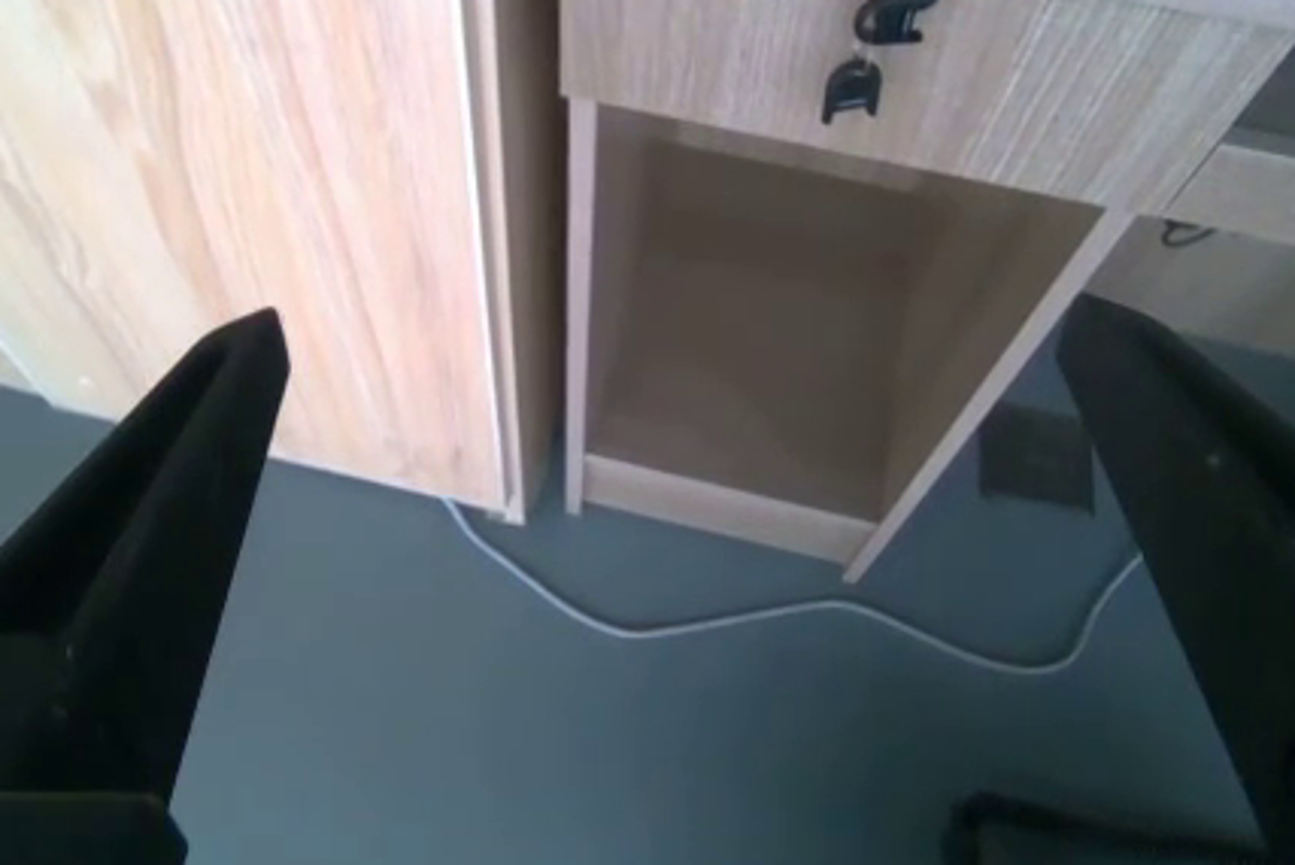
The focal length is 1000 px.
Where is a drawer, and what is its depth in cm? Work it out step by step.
Pixel: (1066, 92)
Edges: (563, 0), (1228, 124)
Apparent span = √((1228 − 563)² + (124 − 0)²) = 676 px
Real span ≈ 30.3 cm
Distance from the camera = focal length × real span ÷ apparent span = 1000 × 30.3 ÷ 676 = 44.8 cm
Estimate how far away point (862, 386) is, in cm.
95.1
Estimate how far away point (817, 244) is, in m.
1.043
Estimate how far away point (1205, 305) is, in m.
1.089
